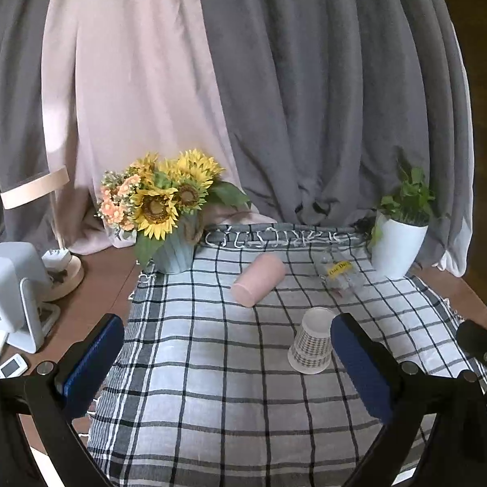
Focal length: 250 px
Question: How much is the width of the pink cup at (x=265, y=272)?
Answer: Somewhere near 2.6 inches.

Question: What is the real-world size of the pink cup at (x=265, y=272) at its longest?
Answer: About 4.9 inches, I think.

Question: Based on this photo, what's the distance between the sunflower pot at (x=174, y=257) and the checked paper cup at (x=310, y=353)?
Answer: roughly 14.4 inches

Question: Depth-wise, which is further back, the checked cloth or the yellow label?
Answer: The yellow label, I'd say.

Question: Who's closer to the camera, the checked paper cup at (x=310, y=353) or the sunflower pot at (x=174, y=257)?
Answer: That's the checked paper cup.

